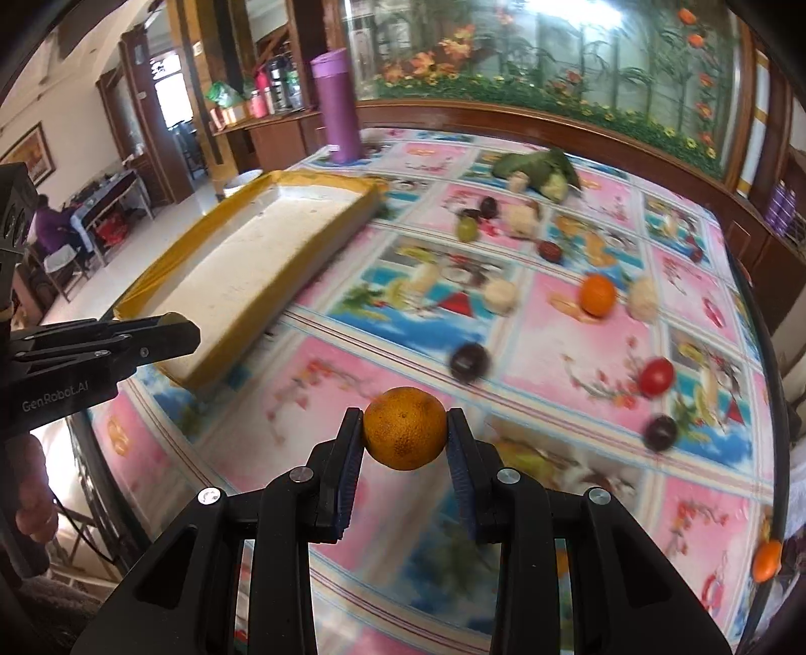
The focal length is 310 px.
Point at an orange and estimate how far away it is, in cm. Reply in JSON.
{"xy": [404, 421], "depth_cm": 10.1}
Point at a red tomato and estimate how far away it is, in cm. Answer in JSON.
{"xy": [656, 378], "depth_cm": 16.1}
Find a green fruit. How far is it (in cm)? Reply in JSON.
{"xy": [466, 228], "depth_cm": 28.6}
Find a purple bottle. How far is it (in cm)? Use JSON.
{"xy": [337, 105], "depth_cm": 40.8}
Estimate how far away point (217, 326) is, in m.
0.25
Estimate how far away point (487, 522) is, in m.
0.06
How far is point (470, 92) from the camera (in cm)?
96.2
